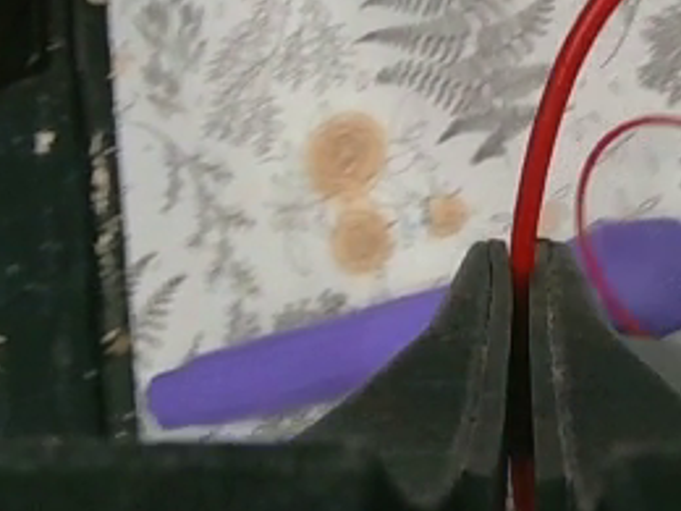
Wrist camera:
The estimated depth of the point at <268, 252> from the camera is 47.6 centimeters.
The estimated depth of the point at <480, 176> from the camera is 44.0 centimeters.
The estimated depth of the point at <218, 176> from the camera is 49.5 centimeters.
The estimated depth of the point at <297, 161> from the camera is 47.9 centimeters.
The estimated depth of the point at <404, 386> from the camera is 9.4 centimeters.
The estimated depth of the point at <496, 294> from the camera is 11.8 centimeters.
